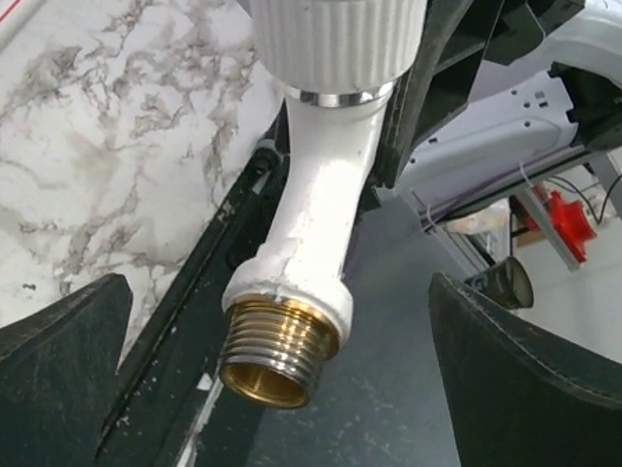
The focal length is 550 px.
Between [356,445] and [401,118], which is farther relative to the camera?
[356,445]

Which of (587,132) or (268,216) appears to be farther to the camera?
(268,216)

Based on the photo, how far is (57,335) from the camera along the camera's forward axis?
0.10 meters

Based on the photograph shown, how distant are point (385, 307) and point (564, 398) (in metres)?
0.67

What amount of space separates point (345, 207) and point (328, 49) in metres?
0.04

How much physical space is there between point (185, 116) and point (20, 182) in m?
0.21

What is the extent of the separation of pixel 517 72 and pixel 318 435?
1.711 feet

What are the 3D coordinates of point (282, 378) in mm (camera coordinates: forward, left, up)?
(103, 5, -27)

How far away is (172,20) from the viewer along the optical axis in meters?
0.64

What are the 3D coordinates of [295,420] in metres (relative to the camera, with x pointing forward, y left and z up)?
(0.548, 0.016, -0.186)

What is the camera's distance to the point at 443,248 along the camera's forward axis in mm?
940

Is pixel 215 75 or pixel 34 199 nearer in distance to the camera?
pixel 34 199

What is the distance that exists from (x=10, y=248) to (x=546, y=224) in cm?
134.5

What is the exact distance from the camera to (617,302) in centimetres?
265.5

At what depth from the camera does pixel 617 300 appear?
2660mm

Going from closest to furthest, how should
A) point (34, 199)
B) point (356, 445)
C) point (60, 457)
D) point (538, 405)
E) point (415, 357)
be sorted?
point (538, 405)
point (60, 457)
point (34, 199)
point (356, 445)
point (415, 357)

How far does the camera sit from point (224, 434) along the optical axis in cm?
48.0

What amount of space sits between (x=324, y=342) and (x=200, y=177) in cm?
49.0

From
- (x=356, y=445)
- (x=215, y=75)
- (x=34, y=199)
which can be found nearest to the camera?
(x=34, y=199)

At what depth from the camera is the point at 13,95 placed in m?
0.45

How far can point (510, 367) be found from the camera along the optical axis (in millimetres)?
91

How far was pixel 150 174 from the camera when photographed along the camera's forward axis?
20.73 inches

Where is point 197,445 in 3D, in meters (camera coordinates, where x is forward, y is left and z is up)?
(0.456, 0.095, -0.176)
